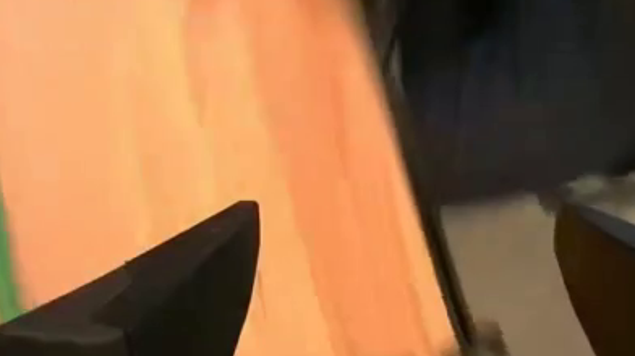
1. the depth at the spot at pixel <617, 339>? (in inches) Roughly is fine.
3 in, roughly.
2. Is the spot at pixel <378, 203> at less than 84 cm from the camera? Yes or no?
yes
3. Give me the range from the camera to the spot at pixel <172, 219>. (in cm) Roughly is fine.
Around 33 cm.
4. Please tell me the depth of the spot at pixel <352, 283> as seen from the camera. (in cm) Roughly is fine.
Maybe 37 cm.
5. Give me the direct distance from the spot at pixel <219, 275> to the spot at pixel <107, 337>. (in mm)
About 28 mm.
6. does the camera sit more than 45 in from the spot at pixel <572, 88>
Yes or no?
no
